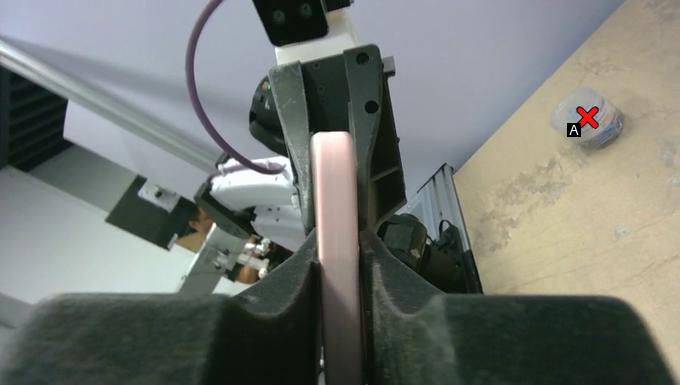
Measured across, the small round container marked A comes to 0.075 m.
